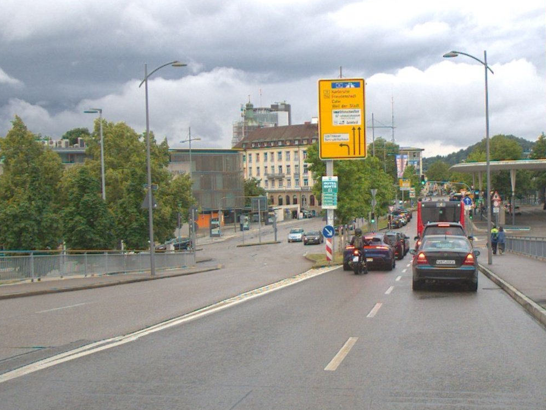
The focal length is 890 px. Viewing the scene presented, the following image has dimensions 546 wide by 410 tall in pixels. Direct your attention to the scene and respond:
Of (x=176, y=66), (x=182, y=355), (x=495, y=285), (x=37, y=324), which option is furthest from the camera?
(x=176, y=66)

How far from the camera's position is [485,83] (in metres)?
36.7

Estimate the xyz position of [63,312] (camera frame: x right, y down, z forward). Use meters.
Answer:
(-4.07, 2.01, 17.75)

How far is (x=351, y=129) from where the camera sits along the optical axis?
43079 mm

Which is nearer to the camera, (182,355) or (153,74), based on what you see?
(182,355)

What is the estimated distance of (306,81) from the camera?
43.3 m

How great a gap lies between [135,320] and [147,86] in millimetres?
23810

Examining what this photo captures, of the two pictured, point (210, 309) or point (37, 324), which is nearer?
point (37, 324)

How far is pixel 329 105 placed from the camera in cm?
4321

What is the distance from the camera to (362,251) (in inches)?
1255

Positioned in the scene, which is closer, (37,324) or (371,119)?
(37,324)

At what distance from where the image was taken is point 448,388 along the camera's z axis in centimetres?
854

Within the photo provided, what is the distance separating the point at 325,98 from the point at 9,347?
32.9 m

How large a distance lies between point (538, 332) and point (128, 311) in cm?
822

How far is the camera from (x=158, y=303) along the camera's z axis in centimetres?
1931

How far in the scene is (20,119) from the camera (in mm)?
77999

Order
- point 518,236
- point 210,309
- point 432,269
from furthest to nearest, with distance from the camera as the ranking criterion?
1. point 518,236
2. point 432,269
3. point 210,309

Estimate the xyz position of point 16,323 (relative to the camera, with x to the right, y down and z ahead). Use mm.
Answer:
(-4343, 1923, 15526)

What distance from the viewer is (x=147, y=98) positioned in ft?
126

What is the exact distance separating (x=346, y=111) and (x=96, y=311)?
1068 inches

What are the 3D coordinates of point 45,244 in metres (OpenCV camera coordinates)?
(-8.31, 1.38, 33.49)

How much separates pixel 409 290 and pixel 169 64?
19613mm

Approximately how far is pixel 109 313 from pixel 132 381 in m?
8.13
